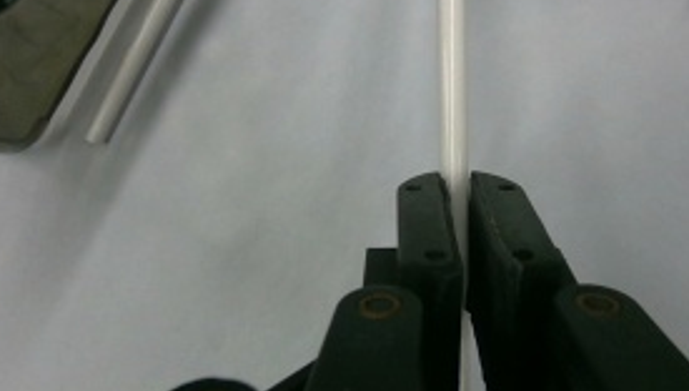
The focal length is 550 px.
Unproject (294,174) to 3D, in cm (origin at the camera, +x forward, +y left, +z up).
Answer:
(14.5, 1.3, 0.6)

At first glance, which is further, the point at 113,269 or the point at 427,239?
the point at 113,269

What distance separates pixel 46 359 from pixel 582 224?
5.86 inches

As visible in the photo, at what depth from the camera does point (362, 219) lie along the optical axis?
5.65 inches

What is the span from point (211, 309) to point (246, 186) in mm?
34

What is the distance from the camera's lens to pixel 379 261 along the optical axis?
3.40 inches

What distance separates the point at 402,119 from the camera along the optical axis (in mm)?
140

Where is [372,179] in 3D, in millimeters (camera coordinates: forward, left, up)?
(142, -8, 4)

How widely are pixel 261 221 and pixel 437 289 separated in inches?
3.28

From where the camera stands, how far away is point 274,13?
144mm

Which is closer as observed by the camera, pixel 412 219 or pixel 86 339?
pixel 412 219

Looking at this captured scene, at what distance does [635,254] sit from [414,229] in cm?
8.4

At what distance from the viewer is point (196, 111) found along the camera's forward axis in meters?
0.149

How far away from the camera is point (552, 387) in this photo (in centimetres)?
6.9

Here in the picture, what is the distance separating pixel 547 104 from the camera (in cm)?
13.4

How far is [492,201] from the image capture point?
3.40 inches

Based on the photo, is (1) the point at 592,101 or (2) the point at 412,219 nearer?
(2) the point at 412,219
